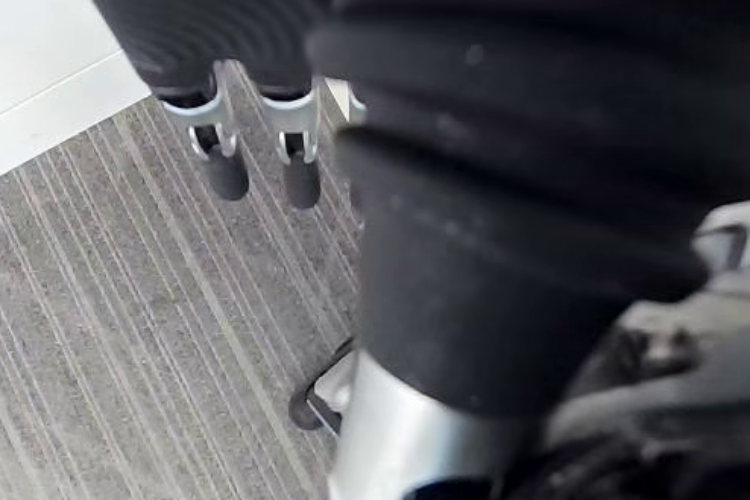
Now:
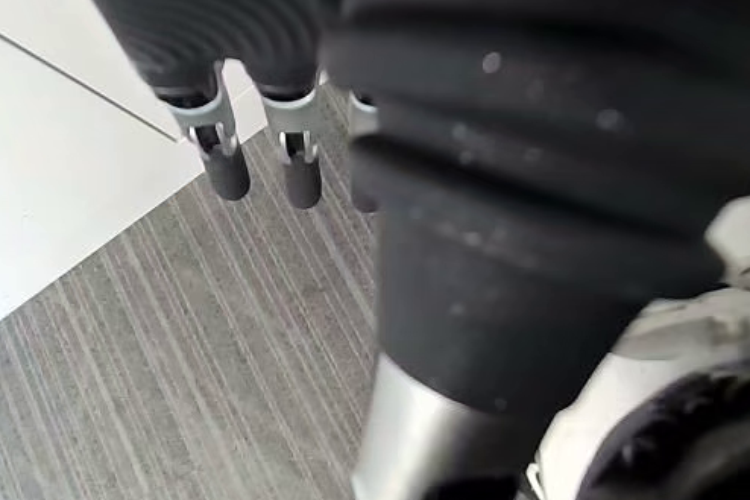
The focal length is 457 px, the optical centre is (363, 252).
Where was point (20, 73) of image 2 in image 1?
out of view
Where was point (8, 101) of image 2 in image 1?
out of view
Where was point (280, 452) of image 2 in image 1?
[113, 491]
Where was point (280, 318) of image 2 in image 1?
[122, 332]
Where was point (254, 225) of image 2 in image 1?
[95, 224]
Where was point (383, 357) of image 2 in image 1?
on the gripper
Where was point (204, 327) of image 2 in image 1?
[22, 343]
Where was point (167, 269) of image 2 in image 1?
out of view
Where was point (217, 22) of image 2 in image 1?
on the gripper
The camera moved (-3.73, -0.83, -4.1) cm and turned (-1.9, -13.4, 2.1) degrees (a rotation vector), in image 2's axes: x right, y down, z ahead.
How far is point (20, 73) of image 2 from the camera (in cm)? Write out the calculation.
In image 1: out of view, so can't triangulate
Depth ~ 45.7 cm
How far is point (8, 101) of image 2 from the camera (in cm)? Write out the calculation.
In image 1: out of view, so can't triangulate
Depth ~ 47.7 cm
